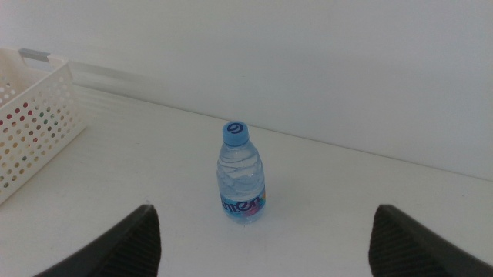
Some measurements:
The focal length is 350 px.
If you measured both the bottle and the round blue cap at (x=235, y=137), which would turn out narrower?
The round blue cap
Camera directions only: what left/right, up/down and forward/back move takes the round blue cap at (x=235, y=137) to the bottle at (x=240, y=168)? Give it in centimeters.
1 cm to the right / 4 cm down / 3 cm forward
